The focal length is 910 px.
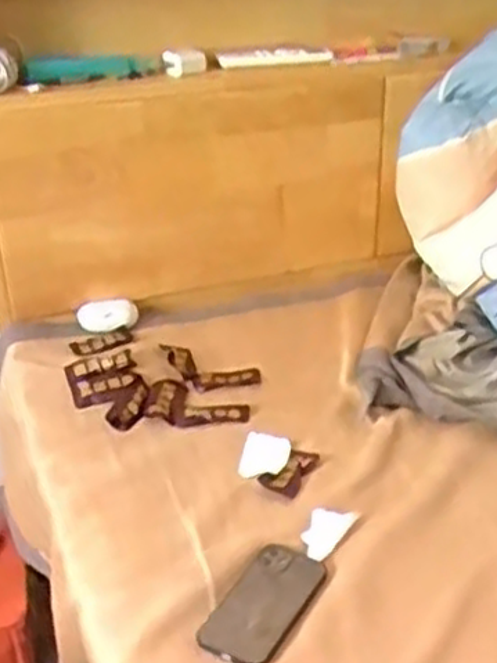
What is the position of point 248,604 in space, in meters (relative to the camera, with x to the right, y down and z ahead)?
(0.000, 0.259, 0.851)

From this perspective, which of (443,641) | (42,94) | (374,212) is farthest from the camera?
(374,212)

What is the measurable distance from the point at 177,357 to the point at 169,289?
6.45 inches

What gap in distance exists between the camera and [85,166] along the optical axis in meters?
1.21

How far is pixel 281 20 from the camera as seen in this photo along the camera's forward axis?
1.33m

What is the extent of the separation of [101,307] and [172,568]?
50.0 centimetres

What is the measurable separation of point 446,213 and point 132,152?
42.1 centimetres

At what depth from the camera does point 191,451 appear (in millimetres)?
1062

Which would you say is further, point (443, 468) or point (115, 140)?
point (115, 140)

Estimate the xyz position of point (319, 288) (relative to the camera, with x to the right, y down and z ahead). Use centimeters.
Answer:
(10.8, -6.5, 138.9)

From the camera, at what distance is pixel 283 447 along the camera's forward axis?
1069mm

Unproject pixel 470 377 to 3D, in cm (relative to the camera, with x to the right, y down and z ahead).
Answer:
(28.1, 5.8, 113.6)

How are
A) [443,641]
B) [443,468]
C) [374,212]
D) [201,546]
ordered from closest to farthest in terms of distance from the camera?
[443,641] < [201,546] < [443,468] < [374,212]

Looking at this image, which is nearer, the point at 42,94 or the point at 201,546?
the point at 201,546

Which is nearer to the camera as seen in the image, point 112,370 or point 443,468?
point 443,468

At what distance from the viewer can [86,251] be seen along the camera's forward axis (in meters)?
1.25

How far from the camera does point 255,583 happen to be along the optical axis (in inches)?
34.42

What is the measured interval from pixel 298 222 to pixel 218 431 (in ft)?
1.31

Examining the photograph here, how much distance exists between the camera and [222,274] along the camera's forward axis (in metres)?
1.35

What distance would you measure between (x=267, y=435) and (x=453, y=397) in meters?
0.24

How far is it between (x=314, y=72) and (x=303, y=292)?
1.023ft

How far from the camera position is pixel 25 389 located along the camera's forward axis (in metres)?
1.21

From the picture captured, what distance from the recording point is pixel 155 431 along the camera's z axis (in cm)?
109.7
